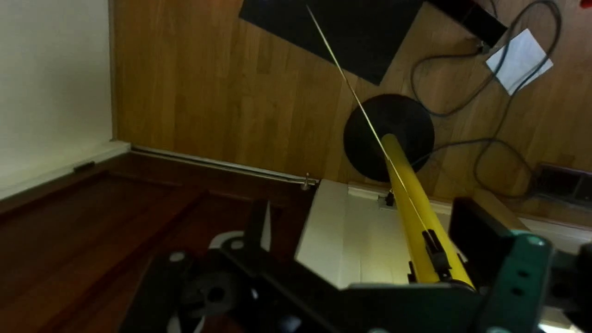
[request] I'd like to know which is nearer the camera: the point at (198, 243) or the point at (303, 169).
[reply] point at (198, 243)
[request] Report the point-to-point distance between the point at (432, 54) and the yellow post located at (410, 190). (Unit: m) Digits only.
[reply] 0.77
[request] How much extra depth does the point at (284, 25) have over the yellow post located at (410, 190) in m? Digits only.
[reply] 0.60
